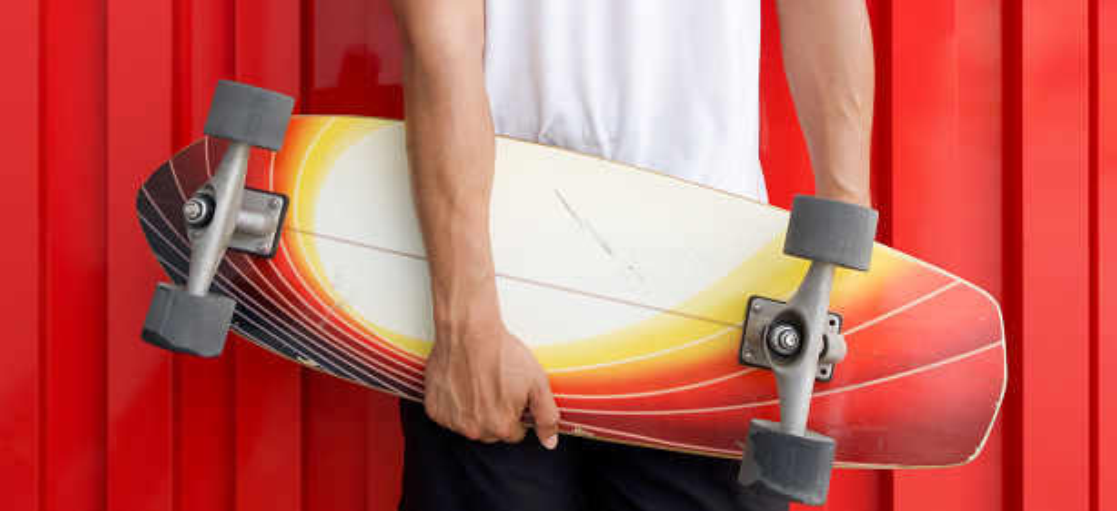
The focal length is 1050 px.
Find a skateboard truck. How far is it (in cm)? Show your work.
Position in the image: (801, 350)
Edges: (775, 495), (830, 200)
Size in pixels = √((830 − 775)² + (495 − 200)²) = 300 px
Physical size ≈ 23.3 cm
Depth = focal length × physical size ÷ size in pixels = 1050 × 23.3 ÷ 300 = 81.5 cm
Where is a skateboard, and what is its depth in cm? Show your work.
Position in the image: (581, 295)
Edges: (137, 200), (1003, 382)
Size in pixels = √((1003 − 137)² + (382 − 200)²) = 885 px
Physical size ≈ 81.6 cm
Depth = focal length × physical size ÷ size in pixels = 1050 × 81.6 ÷ 885 = 96.8 cm
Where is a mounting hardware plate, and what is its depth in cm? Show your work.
Position in the image: (761, 324)
Edges: (744, 328), (825, 350)
Size in pixels = √((825 − 744)² + (350 − 328)²) = 84 px
Physical size ≈ 7.5 cm
Depth = focal length × physical size ÷ size in pixels = 1050 × 7.5 ÷ 84 = 93.8 cm
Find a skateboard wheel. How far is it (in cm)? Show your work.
Position in the image: (832, 231)
Edges: (788, 222), (872, 242)
Size in pixels = √((872 − 788)² + (242 − 222)²) = 86 px
Physical size ≈ 6.5 cm
Depth = focal length × physical size ÷ size in pixels = 1050 × 6.5 ÷ 86 = 79.4 cm
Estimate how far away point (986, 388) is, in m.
0.953
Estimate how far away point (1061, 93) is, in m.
1.226
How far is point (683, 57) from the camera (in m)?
0.977
